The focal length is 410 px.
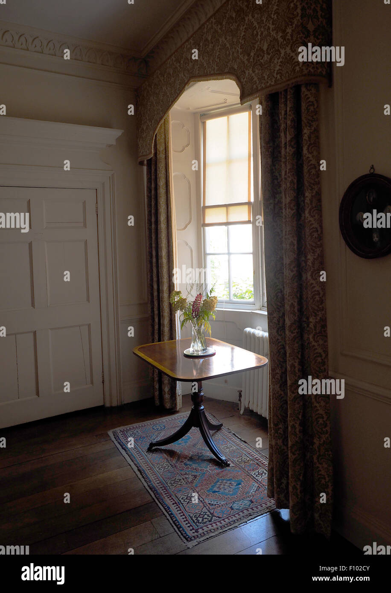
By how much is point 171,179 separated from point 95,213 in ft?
2.69

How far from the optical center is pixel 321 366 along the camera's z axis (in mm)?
2160

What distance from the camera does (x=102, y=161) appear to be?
4.00 meters

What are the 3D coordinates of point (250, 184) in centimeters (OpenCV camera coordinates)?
(53, -110, 399)

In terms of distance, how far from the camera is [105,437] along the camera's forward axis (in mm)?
3523

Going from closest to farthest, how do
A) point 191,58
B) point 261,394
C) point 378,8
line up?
point 378,8
point 191,58
point 261,394

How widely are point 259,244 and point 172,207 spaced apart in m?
0.92

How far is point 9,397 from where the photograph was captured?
3.72 m

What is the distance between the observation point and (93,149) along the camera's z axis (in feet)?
12.8

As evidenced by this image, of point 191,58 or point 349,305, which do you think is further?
point 191,58

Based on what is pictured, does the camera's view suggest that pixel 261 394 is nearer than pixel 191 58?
No

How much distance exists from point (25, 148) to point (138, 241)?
1341 mm

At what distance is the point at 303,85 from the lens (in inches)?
82.9

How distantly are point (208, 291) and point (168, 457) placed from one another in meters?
1.83

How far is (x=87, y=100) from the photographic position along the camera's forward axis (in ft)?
12.8

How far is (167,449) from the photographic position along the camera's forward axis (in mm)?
3268

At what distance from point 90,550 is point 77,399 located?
6.55 feet

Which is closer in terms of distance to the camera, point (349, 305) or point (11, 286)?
point (349, 305)

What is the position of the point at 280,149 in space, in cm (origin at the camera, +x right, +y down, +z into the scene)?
(48, -83, 231)

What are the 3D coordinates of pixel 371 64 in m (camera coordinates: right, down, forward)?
(0.81, -1.06, 1.88)

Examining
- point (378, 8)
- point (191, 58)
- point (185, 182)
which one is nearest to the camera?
point (378, 8)

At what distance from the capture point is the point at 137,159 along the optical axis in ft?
13.9
